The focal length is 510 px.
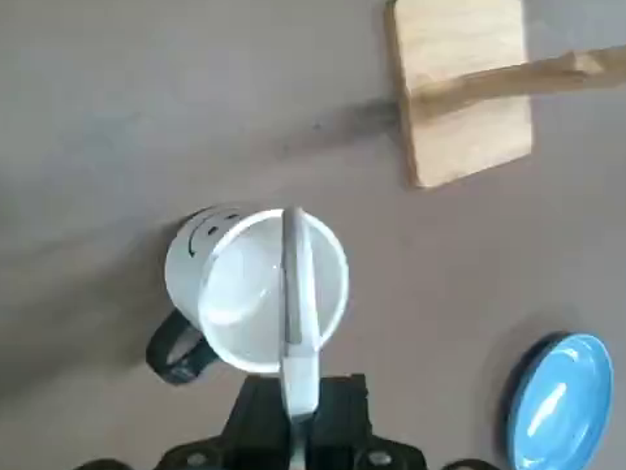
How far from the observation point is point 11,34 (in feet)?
0.94

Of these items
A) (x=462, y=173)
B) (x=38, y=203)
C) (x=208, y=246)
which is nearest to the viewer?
(x=208, y=246)

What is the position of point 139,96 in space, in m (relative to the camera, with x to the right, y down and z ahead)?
(-0.109, -0.087, 0.323)

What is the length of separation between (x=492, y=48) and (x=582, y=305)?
1.133ft

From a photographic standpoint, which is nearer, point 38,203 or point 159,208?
point 38,203

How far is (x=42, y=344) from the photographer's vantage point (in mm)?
310

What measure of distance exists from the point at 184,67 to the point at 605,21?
1.647 ft

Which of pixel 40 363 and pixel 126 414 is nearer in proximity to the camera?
pixel 40 363

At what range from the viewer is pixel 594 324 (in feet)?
2.07

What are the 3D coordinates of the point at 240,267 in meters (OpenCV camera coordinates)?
(-0.052, 0.023, 0.362)

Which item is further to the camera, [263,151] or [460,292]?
[460,292]

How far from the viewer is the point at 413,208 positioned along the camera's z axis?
45.0 centimetres

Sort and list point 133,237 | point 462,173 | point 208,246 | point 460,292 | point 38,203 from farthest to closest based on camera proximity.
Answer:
point 460,292 → point 462,173 → point 133,237 → point 38,203 → point 208,246

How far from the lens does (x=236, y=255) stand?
0.36 m

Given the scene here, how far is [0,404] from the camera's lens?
0.30m

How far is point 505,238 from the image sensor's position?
1.706 ft

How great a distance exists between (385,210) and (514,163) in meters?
0.17

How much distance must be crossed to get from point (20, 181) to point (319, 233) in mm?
174

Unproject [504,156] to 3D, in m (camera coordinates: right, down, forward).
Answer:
(0.189, -0.077, 0.489)

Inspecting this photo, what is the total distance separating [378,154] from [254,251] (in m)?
0.14

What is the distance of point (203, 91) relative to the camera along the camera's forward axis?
0.34 m

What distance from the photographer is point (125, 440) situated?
0.34 m

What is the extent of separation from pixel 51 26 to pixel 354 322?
0.987 feet
